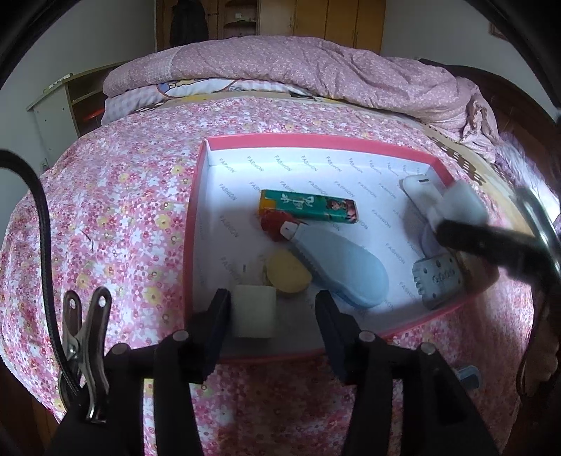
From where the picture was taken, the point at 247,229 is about 16.2 cm away.
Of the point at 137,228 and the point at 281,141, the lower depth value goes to the point at 137,228.
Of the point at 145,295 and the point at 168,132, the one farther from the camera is the point at 168,132.
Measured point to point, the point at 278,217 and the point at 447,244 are 12.5 cm apart.
